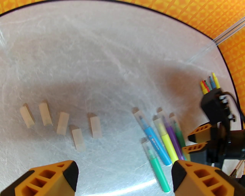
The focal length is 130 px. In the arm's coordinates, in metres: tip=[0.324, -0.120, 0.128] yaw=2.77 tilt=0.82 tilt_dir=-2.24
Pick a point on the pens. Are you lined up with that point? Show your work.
Pens: pixel (153, 139)
Going straight down, the gripper lands at: (93, 151)
Error right in the picture ~ 0.108 m
Error up in the picture ~ 0.017 m
Picture right, in the arm's axes = (cos(yaw), sin(yaw)) = (cos(2.77), sin(2.77)) = (-0.932, 0.363)
Picture up, in the arm's axes = (-sin(yaw), cos(yaw)) = (-0.363, -0.932)
Move = error right * picture right + error up * picture up = 0.108 * (-0.932, 0.363) + 0.017 * (-0.363, -0.932) = (-0.107, 0.023) m
Target = tip + move = (0.324, -0.120) + (-0.107, 0.023) = (0.217, -0.097) m
Distance to move = sqrt((-0.107)**2 + 0.023**2) = 0.109 m
Lined up (within 0.02 m)? 0.109 >= 0.02, so no
